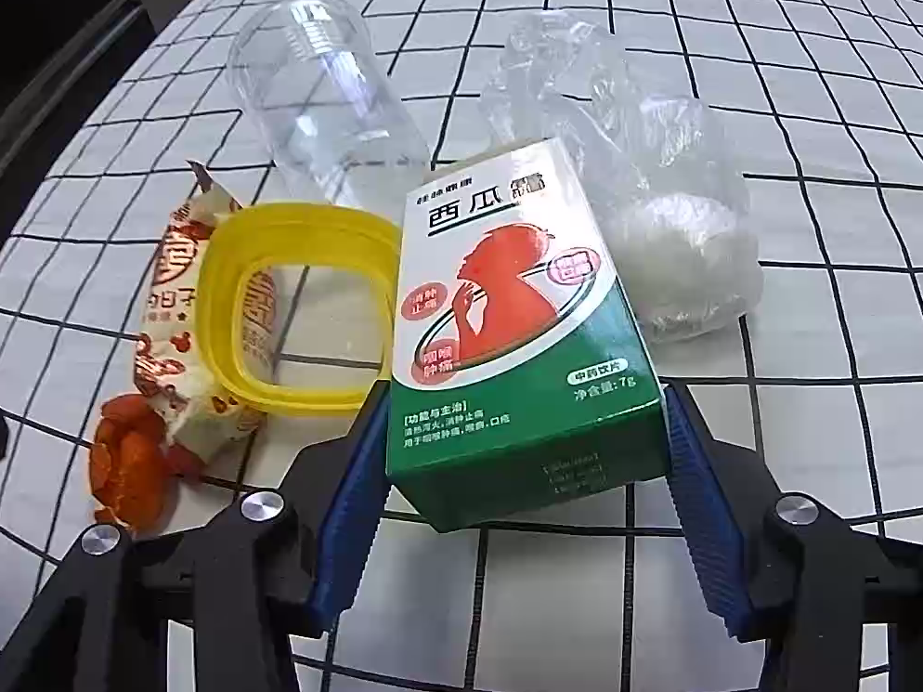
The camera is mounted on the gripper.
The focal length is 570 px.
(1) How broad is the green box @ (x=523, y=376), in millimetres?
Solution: 49 millimetres
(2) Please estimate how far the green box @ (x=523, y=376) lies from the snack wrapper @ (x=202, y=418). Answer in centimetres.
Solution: 9.4 centimetres
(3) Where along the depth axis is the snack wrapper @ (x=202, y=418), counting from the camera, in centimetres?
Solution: 13.2 centimetres
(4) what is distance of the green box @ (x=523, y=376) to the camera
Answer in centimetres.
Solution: 10.4 centimetres
